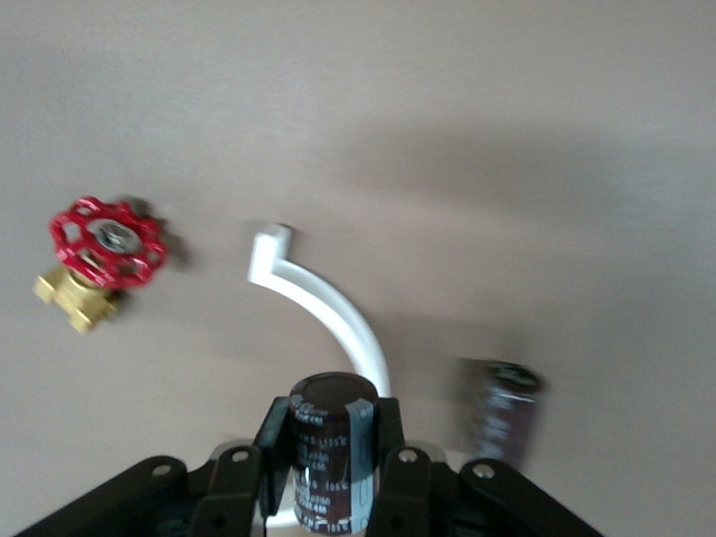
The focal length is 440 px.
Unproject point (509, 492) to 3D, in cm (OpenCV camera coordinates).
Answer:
(3.5, 5.1, 10.0)

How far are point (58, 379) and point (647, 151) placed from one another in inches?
13.94

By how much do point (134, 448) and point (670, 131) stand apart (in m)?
0.350

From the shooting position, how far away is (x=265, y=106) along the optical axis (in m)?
0.211

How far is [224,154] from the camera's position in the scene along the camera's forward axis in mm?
220

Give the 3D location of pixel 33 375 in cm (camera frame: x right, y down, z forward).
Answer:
(-20.9, 6.5, 27.3)

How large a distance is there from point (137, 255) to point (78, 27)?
0.114 m

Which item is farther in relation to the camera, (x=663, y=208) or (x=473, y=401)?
(x=473, y=401)

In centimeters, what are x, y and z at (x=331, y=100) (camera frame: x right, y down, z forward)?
(-1.4, -8.3, 20.7)

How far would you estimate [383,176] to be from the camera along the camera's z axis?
8.46 inches

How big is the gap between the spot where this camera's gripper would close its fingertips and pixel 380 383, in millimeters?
66

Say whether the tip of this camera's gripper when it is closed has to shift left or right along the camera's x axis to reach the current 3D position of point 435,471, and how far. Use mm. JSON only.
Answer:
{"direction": "right", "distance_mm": 31}

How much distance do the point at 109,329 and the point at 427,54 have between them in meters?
0.233

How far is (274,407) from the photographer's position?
15.2 centimetres

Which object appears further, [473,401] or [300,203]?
[473,401]

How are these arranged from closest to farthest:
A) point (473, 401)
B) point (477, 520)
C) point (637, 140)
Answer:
point (477, 520)
point (637, 140)
point (473, 401)

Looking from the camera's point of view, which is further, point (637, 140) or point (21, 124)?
point (21, 124)

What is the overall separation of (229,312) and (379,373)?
91mm

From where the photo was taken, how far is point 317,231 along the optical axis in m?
0.226

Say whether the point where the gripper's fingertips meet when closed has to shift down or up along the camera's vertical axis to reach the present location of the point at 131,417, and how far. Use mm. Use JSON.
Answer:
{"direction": "down", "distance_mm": 30}

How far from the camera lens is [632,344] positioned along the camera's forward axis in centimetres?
22.6

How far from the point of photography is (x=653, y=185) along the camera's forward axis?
0.203 m

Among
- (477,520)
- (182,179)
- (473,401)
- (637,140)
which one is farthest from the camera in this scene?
(473,401)

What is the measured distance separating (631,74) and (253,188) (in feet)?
0.603

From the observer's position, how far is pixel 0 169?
234 millimetres

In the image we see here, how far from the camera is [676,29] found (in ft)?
0.604

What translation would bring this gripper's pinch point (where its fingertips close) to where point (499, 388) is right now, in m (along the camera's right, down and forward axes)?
(0.080, -0.004, 0.054)
